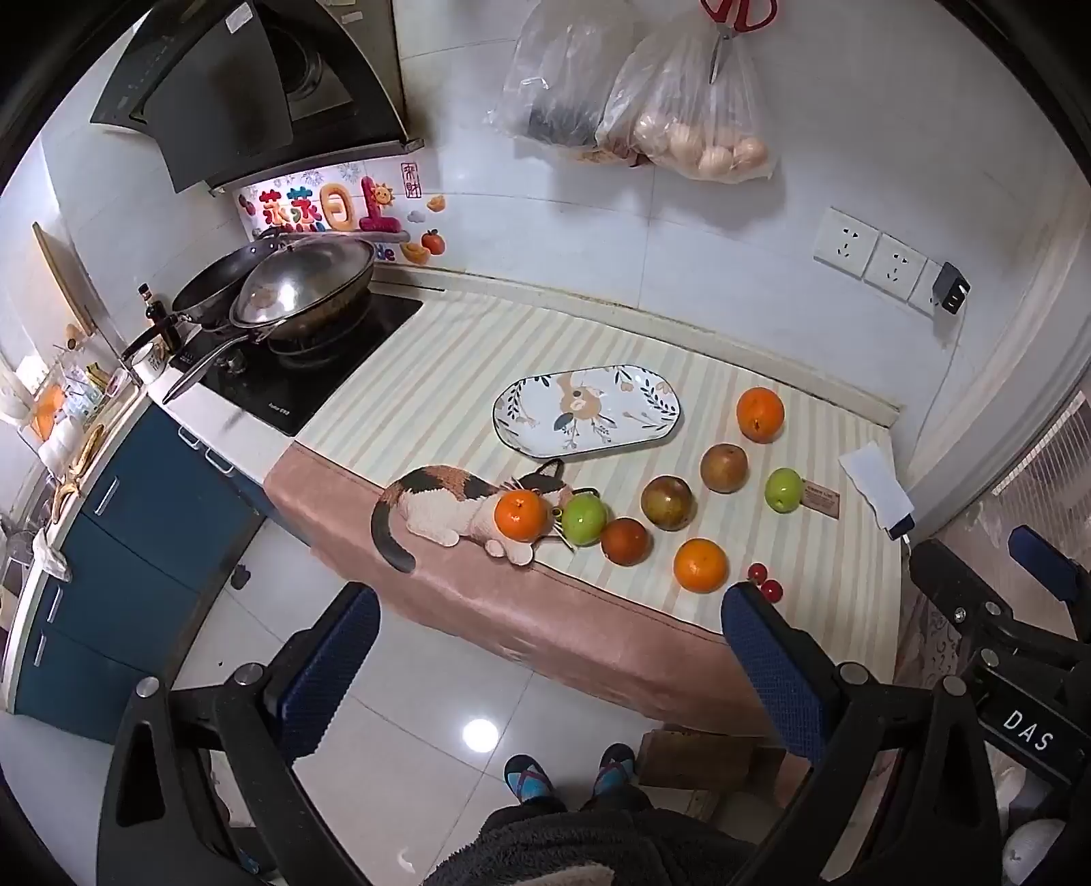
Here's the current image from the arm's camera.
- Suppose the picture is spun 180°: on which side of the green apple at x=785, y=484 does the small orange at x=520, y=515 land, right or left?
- right
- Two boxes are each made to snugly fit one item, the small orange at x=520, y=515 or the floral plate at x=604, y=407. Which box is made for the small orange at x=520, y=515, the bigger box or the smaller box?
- the smaller box
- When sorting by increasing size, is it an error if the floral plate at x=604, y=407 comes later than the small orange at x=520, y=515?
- no
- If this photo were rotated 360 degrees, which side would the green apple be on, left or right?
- right
